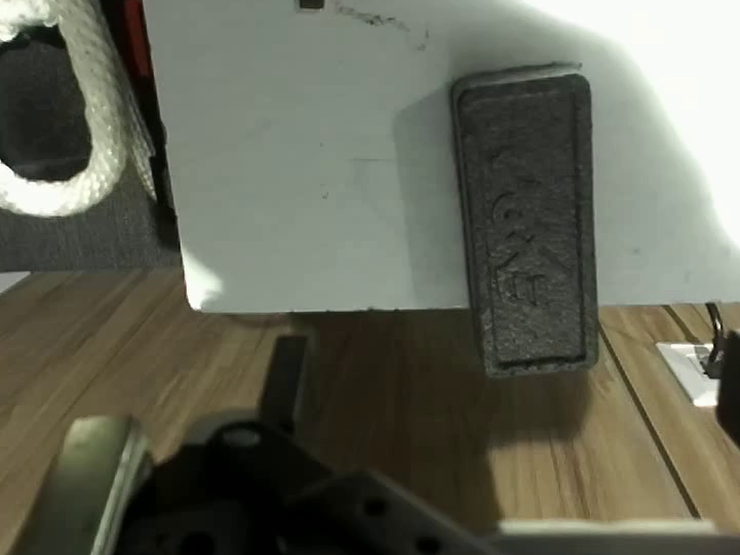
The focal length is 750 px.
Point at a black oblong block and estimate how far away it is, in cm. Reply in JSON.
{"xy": [526, 221], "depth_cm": 30.4}
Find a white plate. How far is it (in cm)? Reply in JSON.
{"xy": [304, 168], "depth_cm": 32.6}
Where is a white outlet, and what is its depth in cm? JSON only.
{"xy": [690, 369], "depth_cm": 85.3}
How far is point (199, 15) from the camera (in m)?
0.308
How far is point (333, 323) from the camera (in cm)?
105.9
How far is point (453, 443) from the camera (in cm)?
74.7
